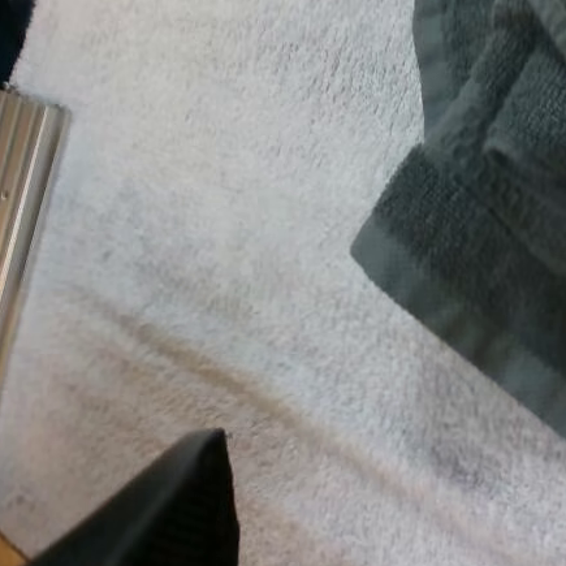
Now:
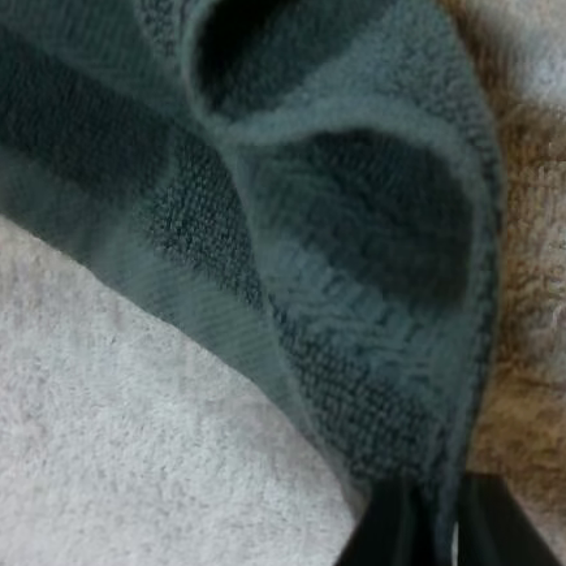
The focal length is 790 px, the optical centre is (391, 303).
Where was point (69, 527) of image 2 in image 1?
out of view
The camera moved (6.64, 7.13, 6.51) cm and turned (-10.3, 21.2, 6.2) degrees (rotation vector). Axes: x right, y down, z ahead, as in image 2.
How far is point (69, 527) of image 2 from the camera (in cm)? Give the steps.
Same point in image 1: out of view, so can't triangulate
Depth by eye ≈ 24.8 cm
